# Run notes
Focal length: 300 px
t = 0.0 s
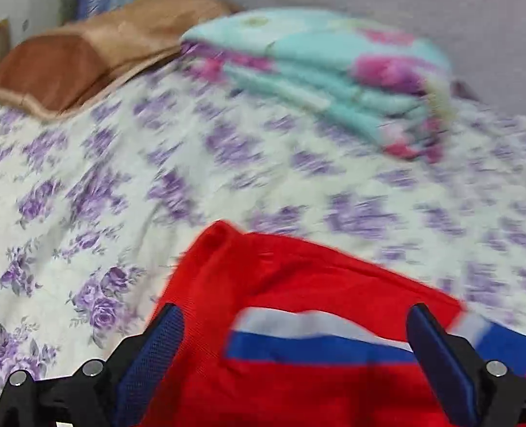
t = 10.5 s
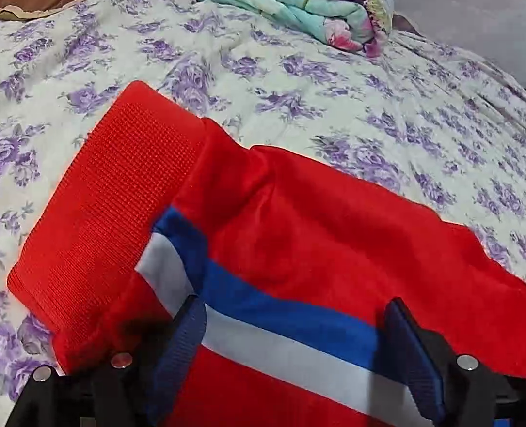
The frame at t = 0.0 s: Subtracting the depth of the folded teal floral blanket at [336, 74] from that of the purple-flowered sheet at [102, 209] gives -14.9 centimeters.
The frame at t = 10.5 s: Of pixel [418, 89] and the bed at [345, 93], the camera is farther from pixel [418, 89].
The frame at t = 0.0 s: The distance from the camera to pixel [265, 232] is 23.8 centimeters.
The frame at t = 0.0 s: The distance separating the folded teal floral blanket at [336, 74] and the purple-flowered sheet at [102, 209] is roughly 33.4 centimeters.
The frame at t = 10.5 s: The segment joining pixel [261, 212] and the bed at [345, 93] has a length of 21.5 centimeters.
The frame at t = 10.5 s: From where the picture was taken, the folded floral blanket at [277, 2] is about 39.6 centimeters away.
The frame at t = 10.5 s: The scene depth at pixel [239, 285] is 11.5 centimeters.
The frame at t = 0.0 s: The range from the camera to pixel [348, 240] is 24.4 centimeters.
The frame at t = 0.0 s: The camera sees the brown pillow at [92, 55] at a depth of 35.0 centimeters.
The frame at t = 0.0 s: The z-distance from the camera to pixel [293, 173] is 29.8 centimeters.
